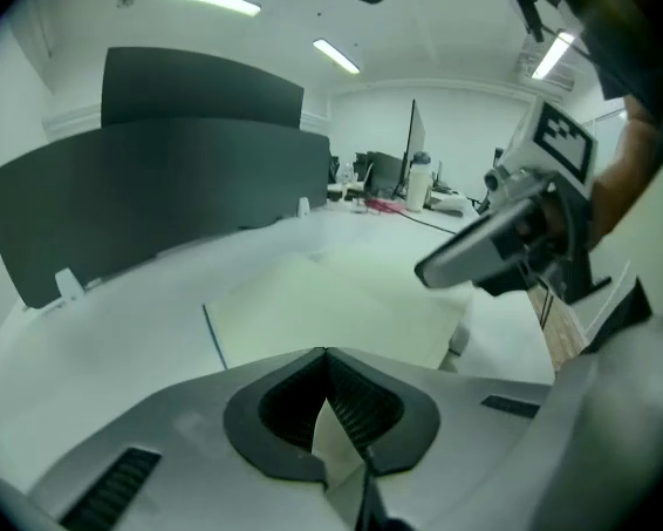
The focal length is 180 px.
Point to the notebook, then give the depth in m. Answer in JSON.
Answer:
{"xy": [329, 304], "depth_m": 0.194}

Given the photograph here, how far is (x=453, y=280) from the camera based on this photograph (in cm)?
12.6

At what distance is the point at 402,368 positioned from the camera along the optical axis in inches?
3.14

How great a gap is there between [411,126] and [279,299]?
79.3cm

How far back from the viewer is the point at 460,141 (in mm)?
2525

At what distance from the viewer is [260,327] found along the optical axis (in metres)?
0.160

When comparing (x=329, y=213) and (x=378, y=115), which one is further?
(x=378, y=115)

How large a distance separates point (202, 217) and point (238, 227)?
12.1 centimetres

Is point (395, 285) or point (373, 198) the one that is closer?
point (395, 285)

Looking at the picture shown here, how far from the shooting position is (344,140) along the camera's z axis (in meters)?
3.566

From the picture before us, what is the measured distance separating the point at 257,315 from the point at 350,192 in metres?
0.653

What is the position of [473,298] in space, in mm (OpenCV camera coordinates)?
(213, 49, 226)

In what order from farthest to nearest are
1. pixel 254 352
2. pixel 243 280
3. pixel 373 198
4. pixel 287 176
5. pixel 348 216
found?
pixel 373 198
pixel 348 216
pixel 287 176
pixel 243 280
pixel 254 352

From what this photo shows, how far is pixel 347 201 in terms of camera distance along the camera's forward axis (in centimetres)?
65.8

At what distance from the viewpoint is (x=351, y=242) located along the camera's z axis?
0.376 m

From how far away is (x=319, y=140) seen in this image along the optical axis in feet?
1.542

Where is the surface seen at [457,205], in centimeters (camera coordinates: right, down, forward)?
(58.6, -27.4, 71.0)
